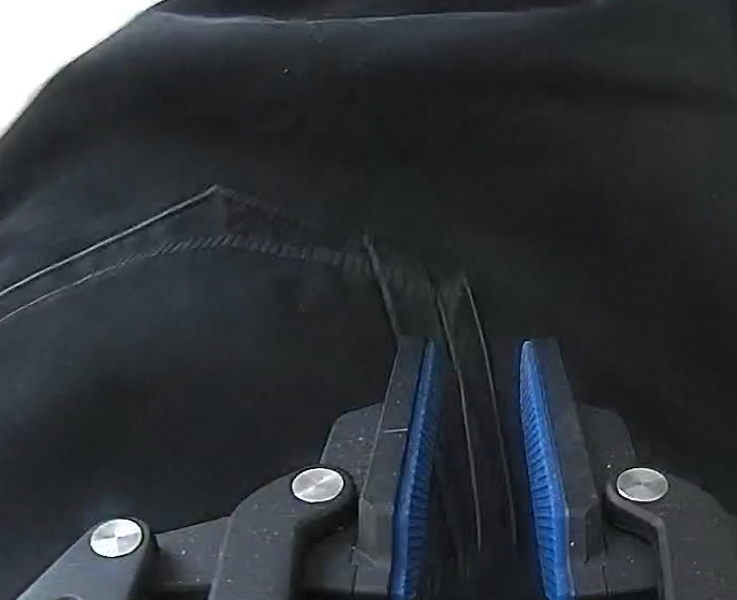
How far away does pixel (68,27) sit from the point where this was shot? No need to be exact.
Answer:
around 258 mm
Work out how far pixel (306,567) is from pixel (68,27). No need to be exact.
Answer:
around 269 mm
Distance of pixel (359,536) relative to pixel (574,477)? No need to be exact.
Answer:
around 29 mm
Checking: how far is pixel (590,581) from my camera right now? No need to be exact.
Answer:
around 69 mm
